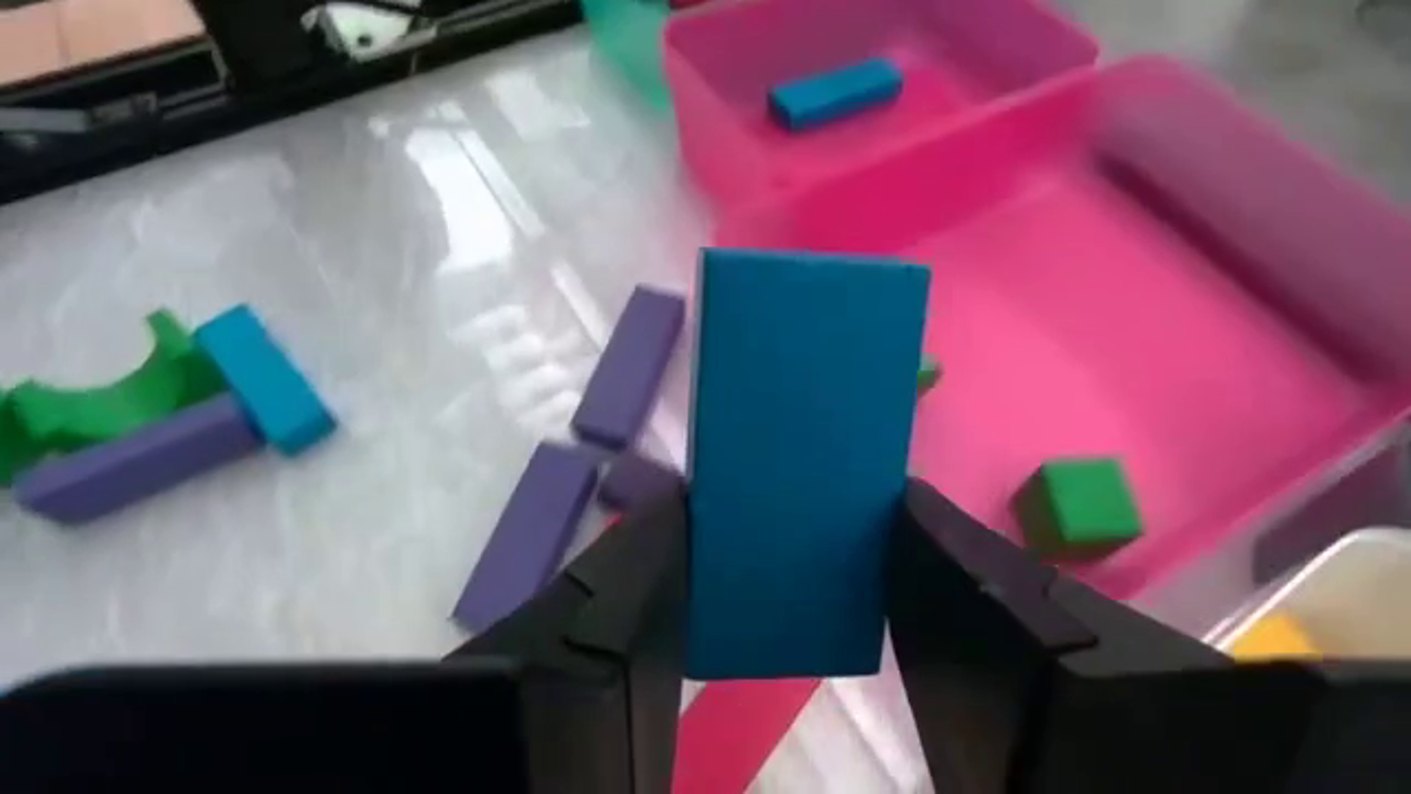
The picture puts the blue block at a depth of 0.097 meters.
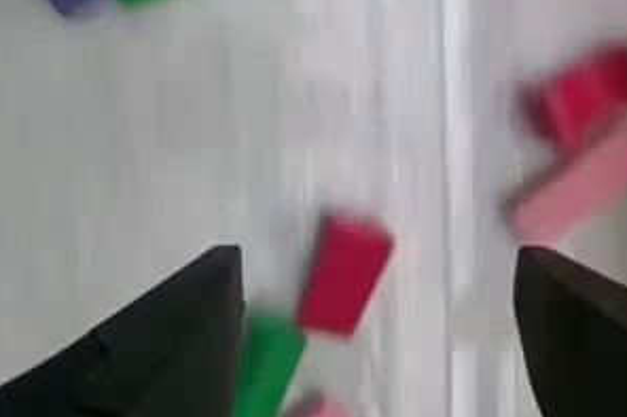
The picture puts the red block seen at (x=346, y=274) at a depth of 0.330 meters.
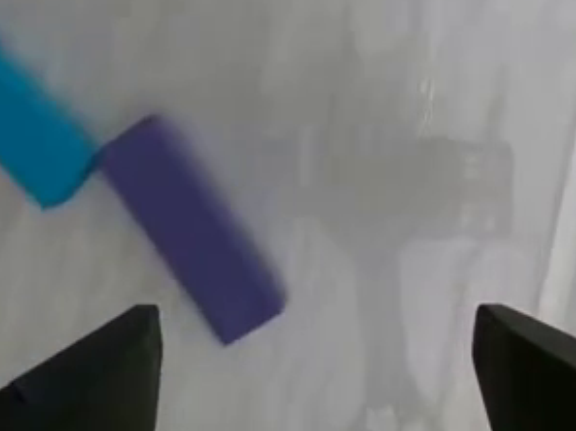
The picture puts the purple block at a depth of 0.203 meters.
